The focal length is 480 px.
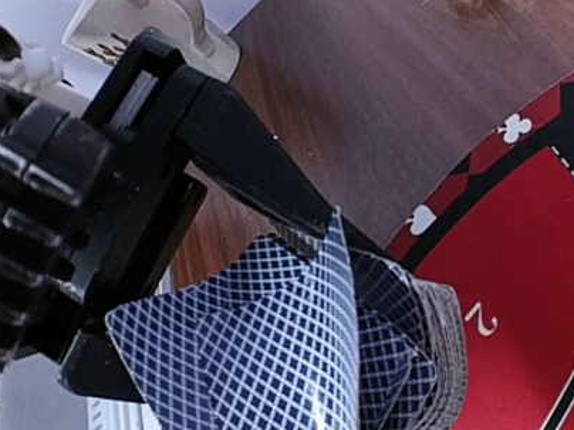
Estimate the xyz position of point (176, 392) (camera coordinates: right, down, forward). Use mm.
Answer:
(-28, 44, 113)

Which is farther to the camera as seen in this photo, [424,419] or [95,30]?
[95,30]

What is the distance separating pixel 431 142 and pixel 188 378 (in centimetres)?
16.7

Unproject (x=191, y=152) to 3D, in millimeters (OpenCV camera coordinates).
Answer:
(-26, -16, 126)

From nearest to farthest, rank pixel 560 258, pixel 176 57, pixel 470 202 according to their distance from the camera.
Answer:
pixel 176 57 → pixel 560 258 → pixel 470 202

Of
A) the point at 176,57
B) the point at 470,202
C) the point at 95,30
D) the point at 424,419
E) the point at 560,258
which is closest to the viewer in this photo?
the point at 424,419

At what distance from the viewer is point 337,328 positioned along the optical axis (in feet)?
0.346

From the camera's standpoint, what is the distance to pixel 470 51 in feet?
0.761

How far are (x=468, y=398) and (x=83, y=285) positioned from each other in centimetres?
13.9

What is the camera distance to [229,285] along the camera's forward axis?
0.133 metres

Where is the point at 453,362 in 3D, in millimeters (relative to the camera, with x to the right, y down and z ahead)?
(40, 36, 109)

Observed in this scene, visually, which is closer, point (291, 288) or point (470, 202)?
point (291, 288)

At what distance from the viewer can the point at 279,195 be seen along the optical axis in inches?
5.10

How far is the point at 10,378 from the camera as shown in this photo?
582 mm

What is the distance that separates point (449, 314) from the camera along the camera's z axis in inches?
4.32

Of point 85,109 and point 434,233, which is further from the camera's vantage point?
point 434,233

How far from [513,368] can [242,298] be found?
103 millimetres

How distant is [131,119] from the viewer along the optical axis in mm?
129

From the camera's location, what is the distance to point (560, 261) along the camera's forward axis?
15.8cm

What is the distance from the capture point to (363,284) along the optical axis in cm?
12.1

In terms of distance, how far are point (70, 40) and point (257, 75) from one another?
0.157 meters

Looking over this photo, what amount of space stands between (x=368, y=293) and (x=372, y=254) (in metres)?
0.011

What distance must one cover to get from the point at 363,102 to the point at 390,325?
0.185 m
